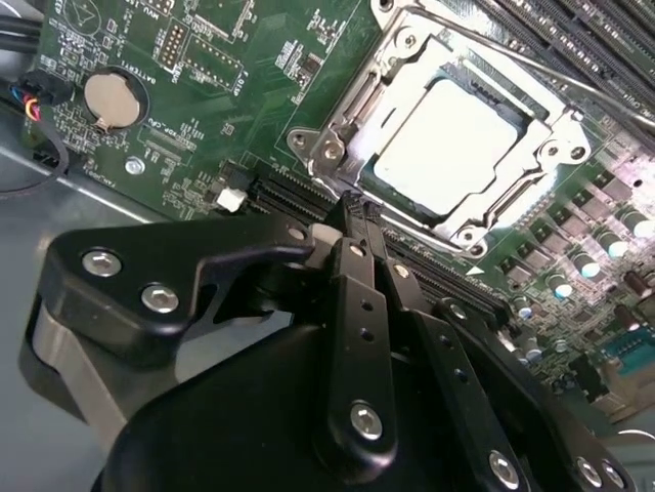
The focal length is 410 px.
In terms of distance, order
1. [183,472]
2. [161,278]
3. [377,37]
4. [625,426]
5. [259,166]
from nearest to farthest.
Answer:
1. [183,472]
2. [161,278]
3. [377,37]
4. [259,166]
5. [625,426]

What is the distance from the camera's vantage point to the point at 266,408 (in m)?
0.065

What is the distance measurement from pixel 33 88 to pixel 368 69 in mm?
115

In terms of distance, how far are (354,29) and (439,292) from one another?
4.84 inches

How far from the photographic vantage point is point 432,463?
0.223 ft

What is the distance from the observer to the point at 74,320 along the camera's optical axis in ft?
0.219

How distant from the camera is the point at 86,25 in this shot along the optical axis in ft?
0.457

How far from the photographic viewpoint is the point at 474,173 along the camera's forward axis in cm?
15.7

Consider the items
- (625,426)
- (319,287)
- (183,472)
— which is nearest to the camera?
(183,472)

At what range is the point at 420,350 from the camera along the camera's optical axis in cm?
9.1

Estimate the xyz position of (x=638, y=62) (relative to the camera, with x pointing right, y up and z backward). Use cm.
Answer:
(10.8, 6.3, -13.8)

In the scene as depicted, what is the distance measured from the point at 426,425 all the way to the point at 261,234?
0.057 m

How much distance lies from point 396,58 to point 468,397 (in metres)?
0.109

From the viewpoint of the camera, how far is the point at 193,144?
0.162 m

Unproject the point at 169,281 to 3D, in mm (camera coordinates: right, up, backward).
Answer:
(-29, -7, -74)

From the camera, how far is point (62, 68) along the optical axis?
0.484ft

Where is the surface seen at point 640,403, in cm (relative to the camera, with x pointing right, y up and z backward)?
(15.8, -8.0, -20.1)

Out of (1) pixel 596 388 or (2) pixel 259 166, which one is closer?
(2) pixel 259 166

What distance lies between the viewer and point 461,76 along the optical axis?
14.0 cm

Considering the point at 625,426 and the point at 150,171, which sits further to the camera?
the point at 625,426

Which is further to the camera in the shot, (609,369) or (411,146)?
(609,369)

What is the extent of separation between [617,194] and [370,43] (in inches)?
4.57

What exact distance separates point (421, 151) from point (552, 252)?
0.264 feet
